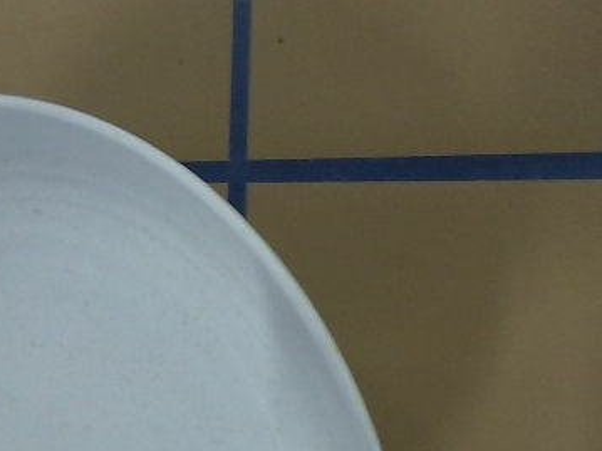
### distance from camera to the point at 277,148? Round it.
34 centimeters

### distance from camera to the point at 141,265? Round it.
19 centimeters

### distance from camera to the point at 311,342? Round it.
17 centimeters

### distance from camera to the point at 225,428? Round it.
19 centimeters

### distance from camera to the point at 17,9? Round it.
42 centimeters

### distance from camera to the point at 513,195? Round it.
29 centimeters

